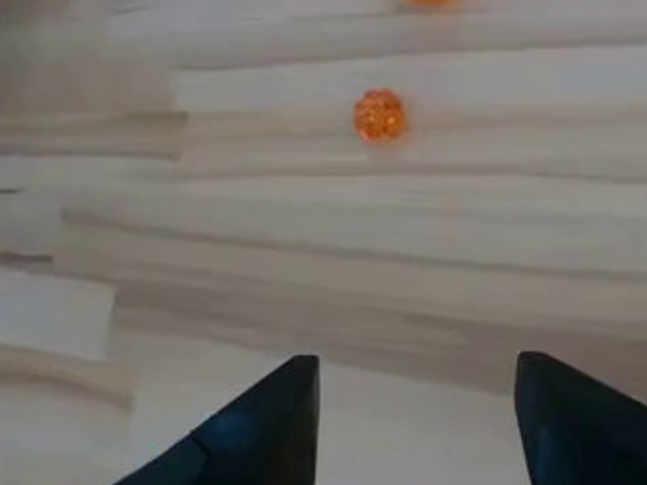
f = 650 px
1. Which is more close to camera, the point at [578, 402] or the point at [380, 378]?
The point at [578, 402]
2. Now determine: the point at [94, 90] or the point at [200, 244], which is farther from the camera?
The point at [94, 90]
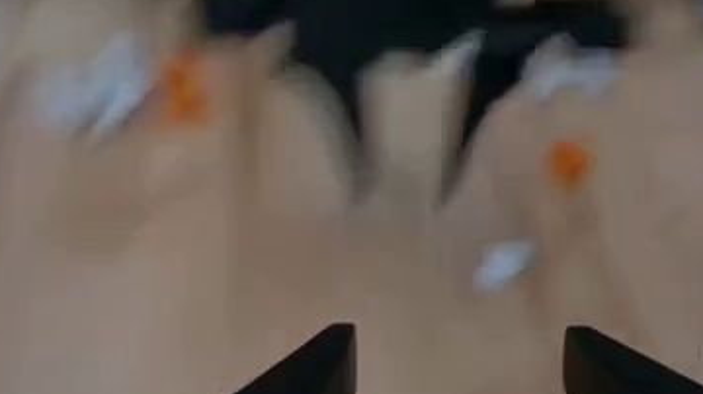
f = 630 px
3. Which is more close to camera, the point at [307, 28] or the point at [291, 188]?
The point at [307, 28]
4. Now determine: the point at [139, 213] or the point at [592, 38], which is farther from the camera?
The point at [139, 213]
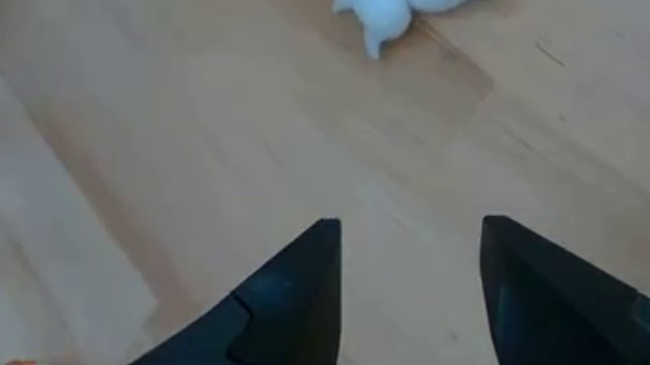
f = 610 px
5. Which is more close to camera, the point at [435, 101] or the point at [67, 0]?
The point at [435, 101]
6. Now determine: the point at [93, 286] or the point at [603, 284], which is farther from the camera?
The point at [93, 286]
